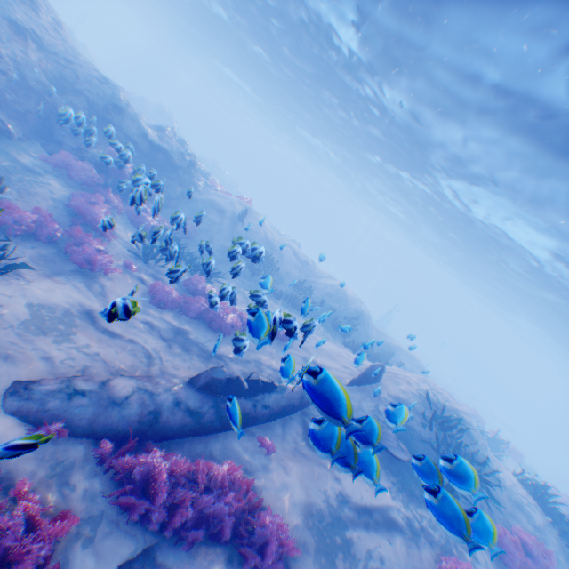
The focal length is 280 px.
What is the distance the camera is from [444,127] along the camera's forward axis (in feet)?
45.9

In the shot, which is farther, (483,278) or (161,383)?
(483,278)

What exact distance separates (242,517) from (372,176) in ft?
102

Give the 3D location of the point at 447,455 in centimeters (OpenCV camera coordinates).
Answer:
(231, 243, 403)

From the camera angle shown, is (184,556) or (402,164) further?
(402,164)

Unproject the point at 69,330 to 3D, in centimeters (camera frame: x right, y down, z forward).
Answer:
(-485, 103, 643)

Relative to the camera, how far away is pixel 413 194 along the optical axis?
2553cm

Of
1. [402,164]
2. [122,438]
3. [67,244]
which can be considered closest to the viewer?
[122,438]

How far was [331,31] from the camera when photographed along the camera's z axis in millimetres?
13875

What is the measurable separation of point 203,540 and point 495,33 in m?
14.4

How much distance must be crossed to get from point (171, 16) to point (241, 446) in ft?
146

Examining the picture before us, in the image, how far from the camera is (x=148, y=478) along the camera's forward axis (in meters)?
4.72

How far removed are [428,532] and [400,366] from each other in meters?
12.8

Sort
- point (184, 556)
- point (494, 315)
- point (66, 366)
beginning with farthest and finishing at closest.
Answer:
point (494, 315) > point (66, 366) > point (184, 556)

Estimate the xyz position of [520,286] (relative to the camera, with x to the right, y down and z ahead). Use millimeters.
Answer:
(21948, 207, 26453)

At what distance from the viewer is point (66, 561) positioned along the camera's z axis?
3.70 m

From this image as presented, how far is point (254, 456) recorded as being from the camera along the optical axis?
6570mm

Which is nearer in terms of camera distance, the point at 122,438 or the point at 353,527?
the point at 122,438

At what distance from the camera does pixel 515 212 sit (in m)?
16.1

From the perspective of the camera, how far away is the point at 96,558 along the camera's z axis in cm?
390

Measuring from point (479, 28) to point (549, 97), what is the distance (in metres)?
3.05

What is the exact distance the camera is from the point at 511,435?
41156 millimetres

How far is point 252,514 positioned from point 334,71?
2087cm
